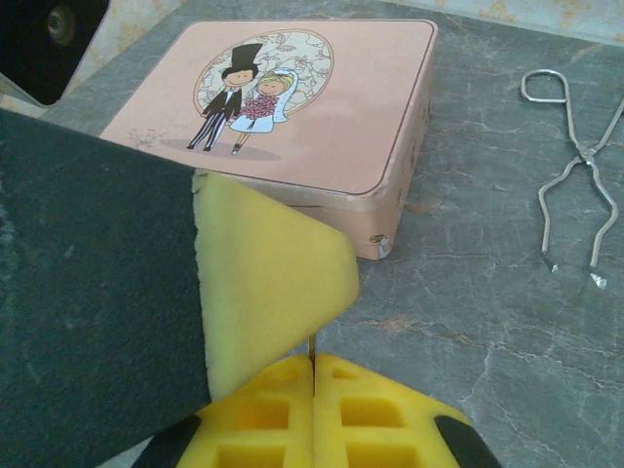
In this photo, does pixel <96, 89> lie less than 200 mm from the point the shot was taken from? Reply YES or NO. NO
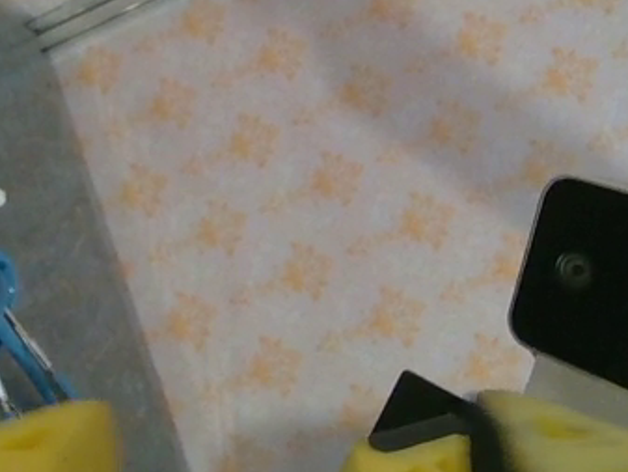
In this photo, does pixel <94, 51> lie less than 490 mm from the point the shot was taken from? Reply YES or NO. NO
